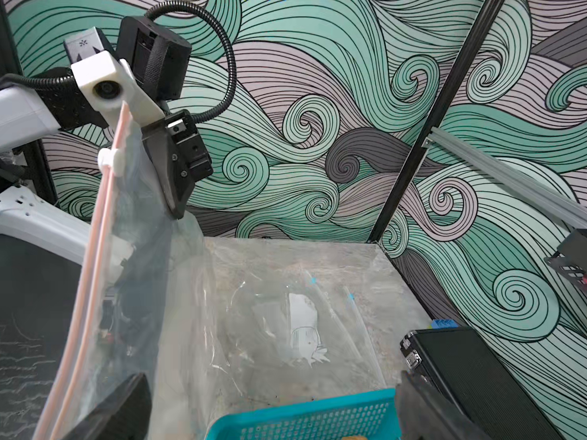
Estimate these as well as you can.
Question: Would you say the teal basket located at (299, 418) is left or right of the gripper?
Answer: right

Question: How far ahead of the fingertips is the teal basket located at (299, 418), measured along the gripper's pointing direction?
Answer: 0.185 metres

